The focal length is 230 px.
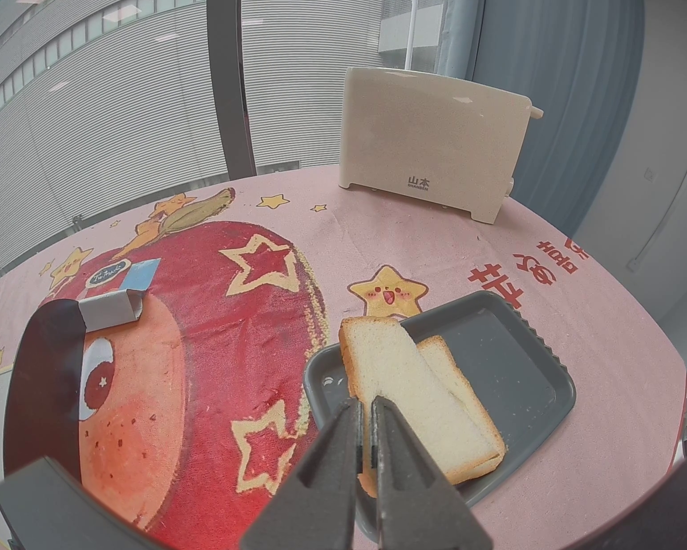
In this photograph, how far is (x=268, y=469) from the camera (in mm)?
92

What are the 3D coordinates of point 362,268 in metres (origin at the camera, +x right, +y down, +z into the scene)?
(0.017, -0.006, 0.204)

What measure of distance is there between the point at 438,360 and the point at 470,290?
0.09 meters

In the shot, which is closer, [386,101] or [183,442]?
[183,442]

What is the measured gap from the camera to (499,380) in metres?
0.12

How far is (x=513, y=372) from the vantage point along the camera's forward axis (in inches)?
4.92

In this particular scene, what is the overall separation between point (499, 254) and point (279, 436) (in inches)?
10.23

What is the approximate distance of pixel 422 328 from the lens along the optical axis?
0.478ft

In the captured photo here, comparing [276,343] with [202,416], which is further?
[276,343]

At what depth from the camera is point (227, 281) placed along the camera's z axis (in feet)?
0.62

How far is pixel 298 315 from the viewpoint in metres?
0.17

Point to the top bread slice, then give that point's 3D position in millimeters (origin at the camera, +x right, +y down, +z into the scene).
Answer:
[395,379], at (22, 45, 95)

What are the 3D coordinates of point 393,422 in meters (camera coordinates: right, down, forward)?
(0.016, 0.050, 0.070)

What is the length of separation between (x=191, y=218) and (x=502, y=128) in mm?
390

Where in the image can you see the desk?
[617,335]

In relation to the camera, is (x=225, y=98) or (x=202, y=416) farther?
(x=225, y=98)

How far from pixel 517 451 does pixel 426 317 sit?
0.320ft

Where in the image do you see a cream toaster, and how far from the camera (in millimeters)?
[430, 143], 243 millimeters

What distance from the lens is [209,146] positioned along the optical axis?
2.166 feet

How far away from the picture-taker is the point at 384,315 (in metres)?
0.17

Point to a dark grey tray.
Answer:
(546, 360)
